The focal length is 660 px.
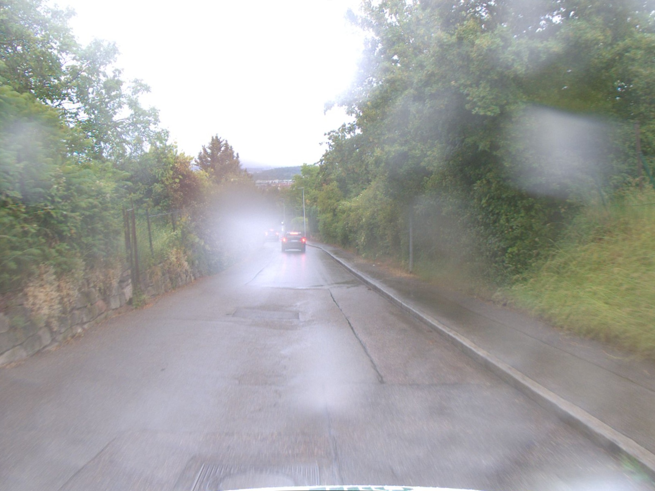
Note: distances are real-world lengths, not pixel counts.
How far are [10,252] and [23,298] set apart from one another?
0.78m

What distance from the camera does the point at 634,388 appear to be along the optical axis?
583 cm

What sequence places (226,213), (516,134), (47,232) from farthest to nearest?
(226,213) > (516,134) > (47,232)

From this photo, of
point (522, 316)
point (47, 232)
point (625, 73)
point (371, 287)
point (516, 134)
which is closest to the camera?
point (47, 232)

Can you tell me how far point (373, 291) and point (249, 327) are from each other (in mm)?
6967

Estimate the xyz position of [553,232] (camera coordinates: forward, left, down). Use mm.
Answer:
(12691, -4333, -236)

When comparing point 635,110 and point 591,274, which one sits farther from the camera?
point 635,110

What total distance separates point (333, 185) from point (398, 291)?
135ft

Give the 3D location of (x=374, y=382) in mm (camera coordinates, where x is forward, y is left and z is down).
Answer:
(6797, -482, 1342)

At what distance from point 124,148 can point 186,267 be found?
4166 mm

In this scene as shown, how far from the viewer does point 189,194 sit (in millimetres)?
23508

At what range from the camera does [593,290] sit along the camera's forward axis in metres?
8.86

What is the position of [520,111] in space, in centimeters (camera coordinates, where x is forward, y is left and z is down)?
(1079, -314, -209)

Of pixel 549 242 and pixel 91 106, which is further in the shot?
pixel 91 106

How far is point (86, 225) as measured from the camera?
10530mm

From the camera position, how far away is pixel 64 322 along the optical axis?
888 centimetres

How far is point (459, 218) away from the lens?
16.3 meters

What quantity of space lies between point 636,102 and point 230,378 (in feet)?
31.2

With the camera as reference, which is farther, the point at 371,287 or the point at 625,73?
the point at 371,287

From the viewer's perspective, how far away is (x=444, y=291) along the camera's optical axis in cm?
1466

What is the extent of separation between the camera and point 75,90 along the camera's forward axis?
65.9 ft

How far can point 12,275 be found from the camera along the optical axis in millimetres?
7573

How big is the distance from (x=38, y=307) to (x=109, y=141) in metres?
14.5
